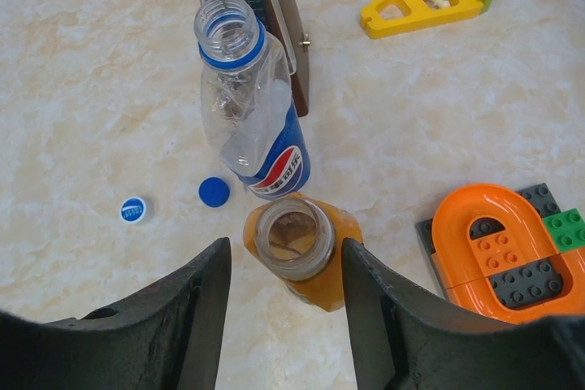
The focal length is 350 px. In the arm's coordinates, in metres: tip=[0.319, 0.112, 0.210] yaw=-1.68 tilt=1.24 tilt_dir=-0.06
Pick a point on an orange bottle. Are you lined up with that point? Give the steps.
Orange bottle: at (294, 238)
Spot straight below the gripper: (288, 249)
Gap right in the image ≈ 0.002 m
Gap up in the image ≈ 0.005 m
Image right, in the arm's axes = (cos(yaw), sin(yaw)) = (cos(-1.68), sin(-1.68)) = (-0.109, -0.994)
Image up, in the arm's axes = (-sin(yaw), cos(yaw)) = (0.994, -0.109)
Move = gap right × image right + gap up × image up = 0.002 × (-0.109, -0.994) + 0.005 × (0.994, -0.109) = (0.005, -0.003) m
Goal = tip + move = (0.319, 0.112) + (0.005, -0.003) = (0.324, 0.109) m
Distance to move = √(0.005² + (-0.003)²) = 0.006 m
Lined up (within 0.02 m)? 0.006 < 0.02, so yes
